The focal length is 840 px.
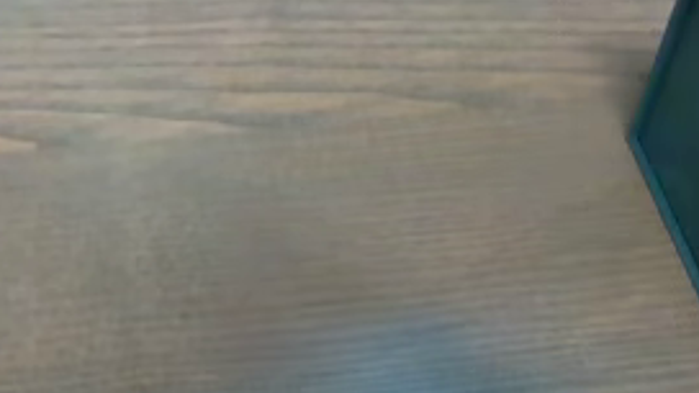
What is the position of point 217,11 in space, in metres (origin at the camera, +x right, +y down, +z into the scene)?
(-0.057, -0.081, 0.366)

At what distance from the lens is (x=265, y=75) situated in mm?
338

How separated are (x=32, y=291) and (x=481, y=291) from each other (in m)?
0.142

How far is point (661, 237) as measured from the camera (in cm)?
28.8

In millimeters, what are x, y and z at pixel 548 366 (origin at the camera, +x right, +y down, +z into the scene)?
(61, 52, 253)

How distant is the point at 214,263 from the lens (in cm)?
27.5

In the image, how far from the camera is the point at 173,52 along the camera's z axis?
1.135ft

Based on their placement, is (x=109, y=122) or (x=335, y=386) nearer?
(x=335, y=386)

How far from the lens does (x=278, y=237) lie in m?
0.283

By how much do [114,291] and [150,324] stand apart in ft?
0.060

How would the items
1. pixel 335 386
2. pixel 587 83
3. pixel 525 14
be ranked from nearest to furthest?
pixel 335 386
pixel 587 83
pixel 525 14

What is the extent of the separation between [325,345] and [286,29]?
0.515 ft

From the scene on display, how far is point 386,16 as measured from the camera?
0.367 m

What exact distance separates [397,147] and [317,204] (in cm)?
4.1

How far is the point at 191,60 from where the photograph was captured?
13.48 inches

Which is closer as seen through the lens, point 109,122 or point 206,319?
point 206,319

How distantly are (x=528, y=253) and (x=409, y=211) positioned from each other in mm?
43

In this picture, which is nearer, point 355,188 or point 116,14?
point 355,188

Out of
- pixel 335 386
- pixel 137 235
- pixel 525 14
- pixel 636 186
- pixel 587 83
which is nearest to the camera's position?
pixel 335 386

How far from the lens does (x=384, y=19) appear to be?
366 mm

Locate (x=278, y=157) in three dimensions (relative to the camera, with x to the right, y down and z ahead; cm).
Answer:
(-2.6, -1.4, 30.8)

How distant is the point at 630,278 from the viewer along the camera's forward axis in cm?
27.5

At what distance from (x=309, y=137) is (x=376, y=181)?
0.033 meters
